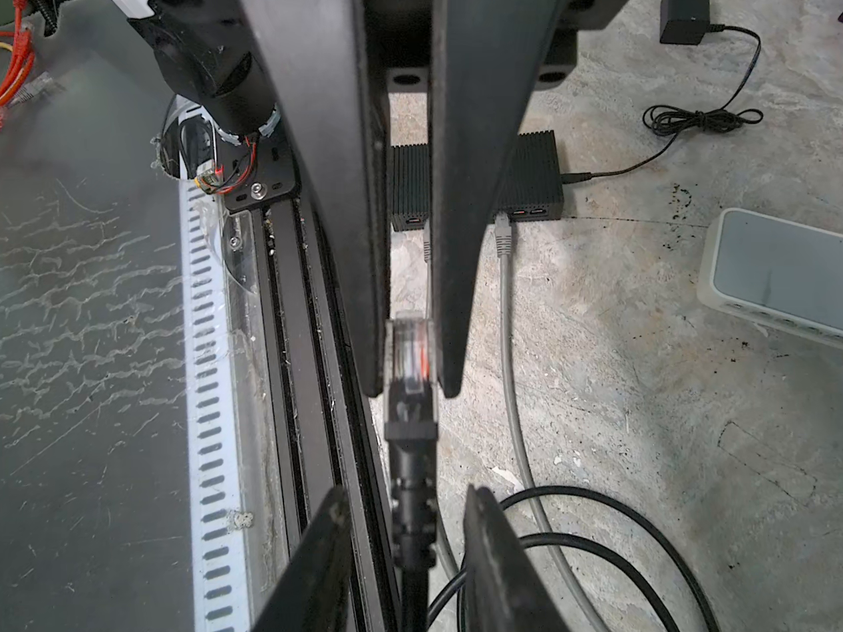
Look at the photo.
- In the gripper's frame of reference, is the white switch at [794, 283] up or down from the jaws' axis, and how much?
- 2.6 inches down
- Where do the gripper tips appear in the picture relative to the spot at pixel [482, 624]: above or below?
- above
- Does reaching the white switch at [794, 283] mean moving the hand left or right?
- right
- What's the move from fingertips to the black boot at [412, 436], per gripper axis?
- 0.1 inches to the right; 0.7 inches up; 0.1 inches forward
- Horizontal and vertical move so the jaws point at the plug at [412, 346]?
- 0.1 inches to the right; 1.1 inches up
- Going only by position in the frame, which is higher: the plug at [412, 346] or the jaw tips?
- the plug at [412, 346]
